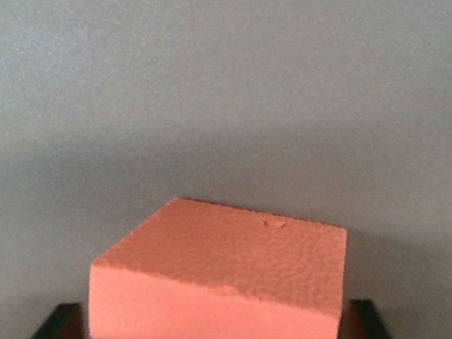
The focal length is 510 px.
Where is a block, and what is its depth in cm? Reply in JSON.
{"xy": [216, 298], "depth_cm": 11.6}
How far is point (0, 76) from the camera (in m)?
0.183
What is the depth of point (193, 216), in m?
0.160
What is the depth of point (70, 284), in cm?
19.0
